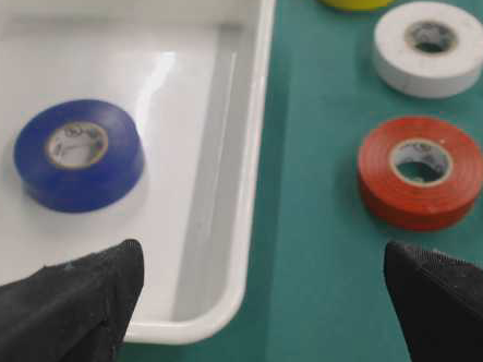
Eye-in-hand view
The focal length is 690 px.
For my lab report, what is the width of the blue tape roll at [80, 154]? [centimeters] Close to 7.2 cm.
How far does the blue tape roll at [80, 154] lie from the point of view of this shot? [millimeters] 425 mm.
